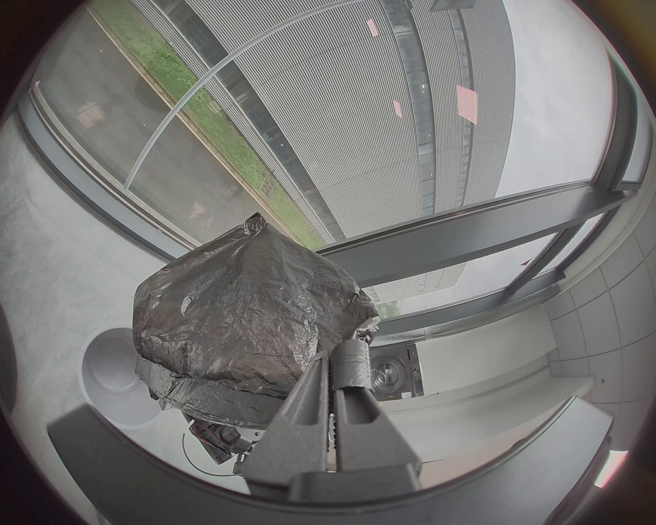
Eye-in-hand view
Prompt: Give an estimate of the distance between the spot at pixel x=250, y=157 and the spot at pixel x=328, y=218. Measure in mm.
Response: It comes to 295 millimetres.

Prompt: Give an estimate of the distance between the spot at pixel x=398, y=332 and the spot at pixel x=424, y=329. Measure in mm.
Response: It comes to 379 millimetres.

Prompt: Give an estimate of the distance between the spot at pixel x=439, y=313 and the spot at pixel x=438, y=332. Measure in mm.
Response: It comes to 379 millimetres.

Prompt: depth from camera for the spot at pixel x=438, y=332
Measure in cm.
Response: 190.1 centimetres or so.

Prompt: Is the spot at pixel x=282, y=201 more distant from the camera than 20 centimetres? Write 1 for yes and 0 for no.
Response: 1

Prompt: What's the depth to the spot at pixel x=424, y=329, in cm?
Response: Its depth is about 191.8 centimetres.

